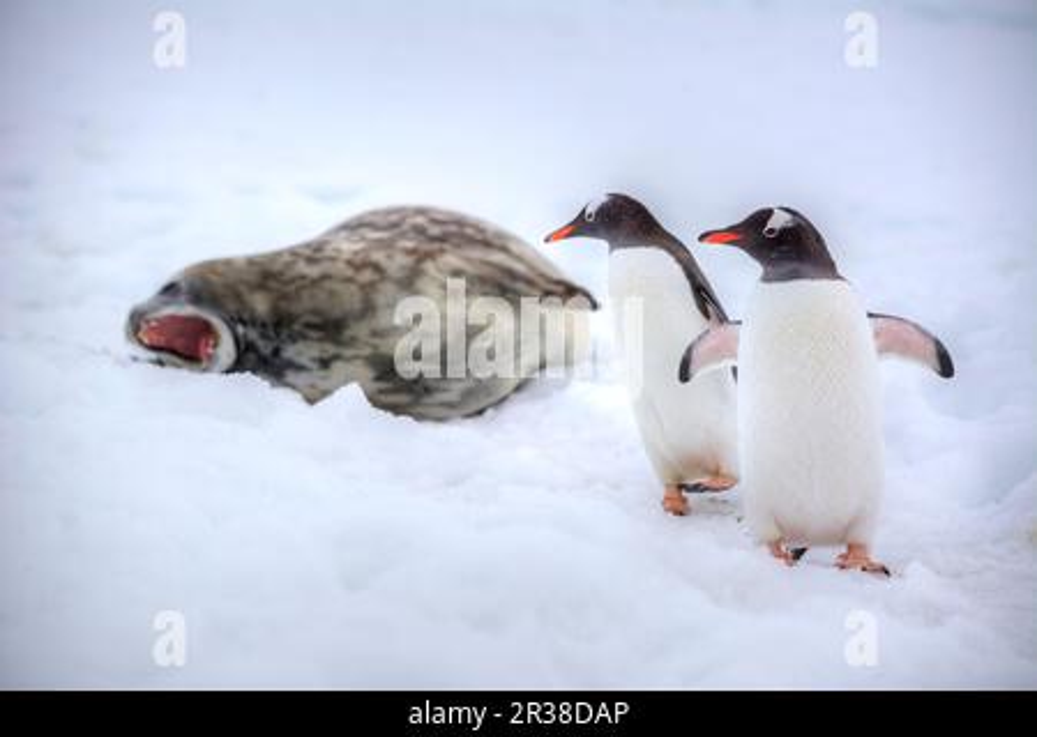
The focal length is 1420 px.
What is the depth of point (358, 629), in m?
2.480
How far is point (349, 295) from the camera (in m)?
3.982
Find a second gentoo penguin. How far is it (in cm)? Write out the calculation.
Position in the image: (810, 388)
Edges: (782, 208), (842, 567)
Span in the image = √((842 − 782)² + (567 − 208)²) = 364 px
Physical span ≈ 72.9 cm
Distance = focal length × physical span ÷ span in the image = 1420 × 72.9 ÷ 364 = 284.4 cm
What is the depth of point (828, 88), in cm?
521.7
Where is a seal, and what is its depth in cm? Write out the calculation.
Position in the image: (358, 309)
Edges: (127, 323), (593, 300)
Span in the image = √((593 − 127)² + (323 − 300)²) = 467 px
Physical span ≈ 130.3 cm
Distance = focal length × physical span ÷ span in the image = 1420 × 130.3 ÷ 467 = 396.2 cm
